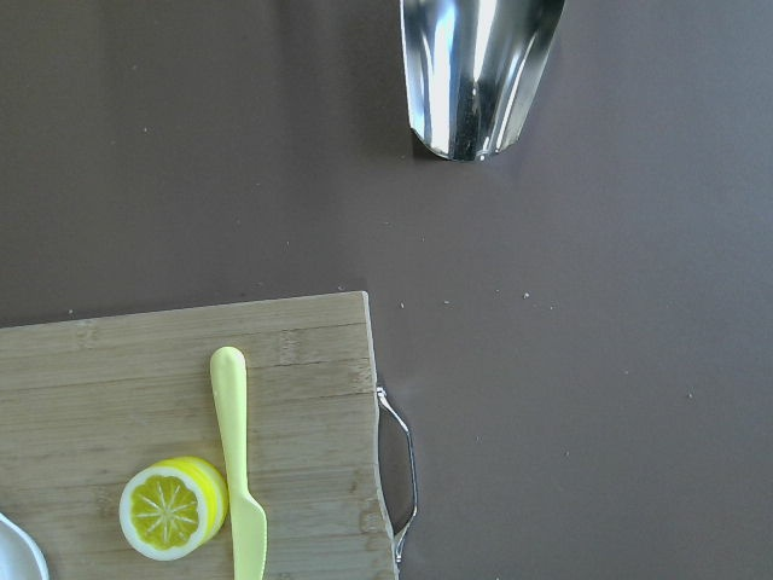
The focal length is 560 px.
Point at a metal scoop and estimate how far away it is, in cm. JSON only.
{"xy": [474, 53], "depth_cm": 34.1}
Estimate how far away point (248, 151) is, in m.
0.374
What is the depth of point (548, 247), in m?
0.363
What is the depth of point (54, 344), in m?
0.368
